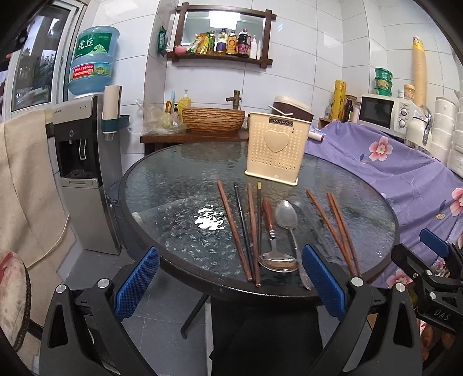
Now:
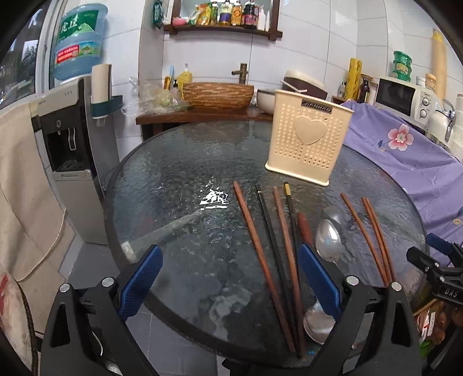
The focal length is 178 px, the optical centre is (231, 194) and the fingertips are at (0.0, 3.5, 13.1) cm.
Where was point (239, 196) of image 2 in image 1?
[222, 192]
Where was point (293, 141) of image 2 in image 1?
[265, 150]
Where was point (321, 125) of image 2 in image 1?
[285, 136]
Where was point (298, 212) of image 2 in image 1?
[264, 199]
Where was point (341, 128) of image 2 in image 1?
[301, 136]
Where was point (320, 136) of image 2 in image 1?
[284, 144]
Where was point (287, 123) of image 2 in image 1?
[259, 137]
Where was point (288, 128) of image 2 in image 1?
[260, 140]
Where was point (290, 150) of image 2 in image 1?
[263, 158]
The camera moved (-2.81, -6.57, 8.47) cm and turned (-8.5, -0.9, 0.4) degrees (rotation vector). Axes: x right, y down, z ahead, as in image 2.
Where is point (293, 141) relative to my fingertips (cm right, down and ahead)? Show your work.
In image 1: (265, 150)
Lens distortion: too large to triangulate
Depth ≈ 29.5 cm
Right of the camera ≈ 11.2 cm
Down from the camera ≈ -9.6 cm
From the fingertips = (right, down, depth) - fingertips = (11.2, -9.6, 29.5) - (0.0, 3.5, 13.1) = (11.2, -13.1, 16.4) cm
Between the fingers? no
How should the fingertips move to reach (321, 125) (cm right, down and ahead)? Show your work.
In image 1: (285, 136)
Lens distortion: too large to triangulate
Depth ≈ 25.5 cm
Right of the camera ≈ 15.1 cm
Down from the camera ≈ -11.7 cm
From the fingertips = (right, down, depth) - fingertips = (15.1, -11.7, 25.5) - (0.0, 3.5, 13.1) = (15.1, -15.2, 12.4) cm
Between the fingers? no
